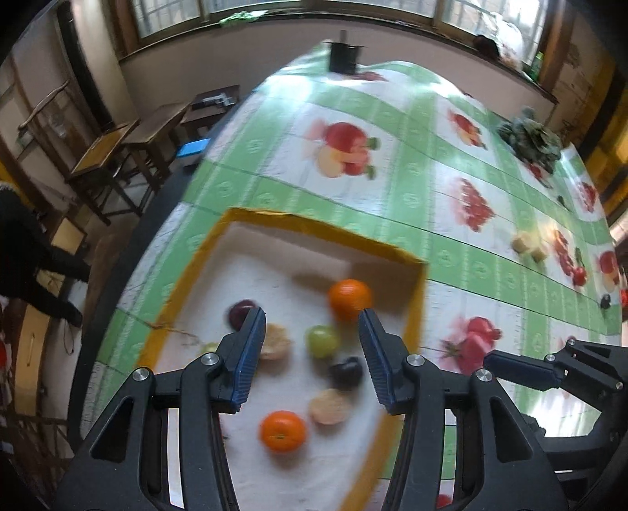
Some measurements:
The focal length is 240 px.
Of the dark grape at pixel x=345, y=372 and the box, the one with the larger depth is the box.
Measured across, the green grape at pixel x=322, y=340 comes to 27mm.
The range from the camera to the green grape at pixel x=322, y=340 is 177mm.
